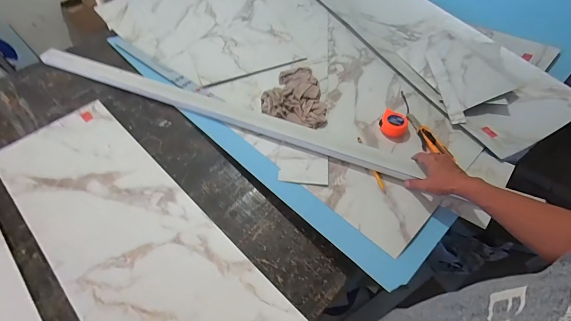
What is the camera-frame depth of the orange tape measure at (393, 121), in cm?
81.3
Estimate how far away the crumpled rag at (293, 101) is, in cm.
89.2
